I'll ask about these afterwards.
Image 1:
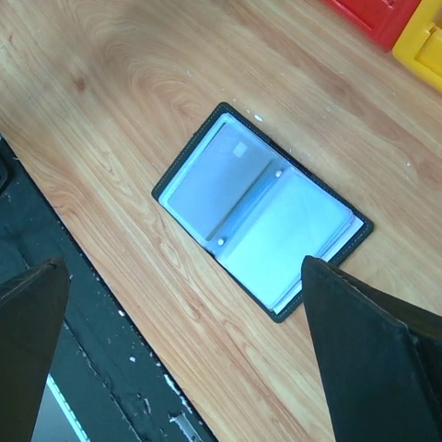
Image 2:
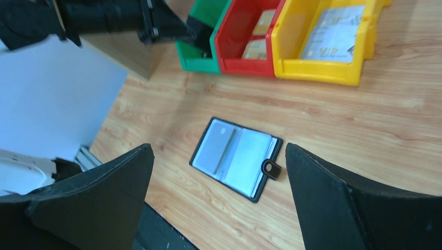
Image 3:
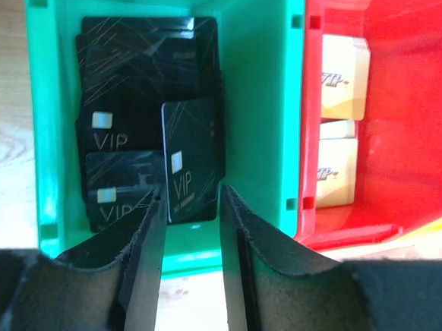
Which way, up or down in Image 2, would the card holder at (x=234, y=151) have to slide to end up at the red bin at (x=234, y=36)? up
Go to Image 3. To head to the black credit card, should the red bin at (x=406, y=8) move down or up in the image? down
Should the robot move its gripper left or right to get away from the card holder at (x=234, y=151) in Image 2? left
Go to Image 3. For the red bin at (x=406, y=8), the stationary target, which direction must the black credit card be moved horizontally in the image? right
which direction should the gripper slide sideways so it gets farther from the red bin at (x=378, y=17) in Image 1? left
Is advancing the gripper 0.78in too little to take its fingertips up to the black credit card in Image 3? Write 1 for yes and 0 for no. 1
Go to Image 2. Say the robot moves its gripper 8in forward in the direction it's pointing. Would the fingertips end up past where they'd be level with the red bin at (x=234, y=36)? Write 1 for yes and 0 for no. 0
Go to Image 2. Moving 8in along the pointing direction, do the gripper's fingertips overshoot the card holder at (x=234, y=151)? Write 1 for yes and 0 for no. 1
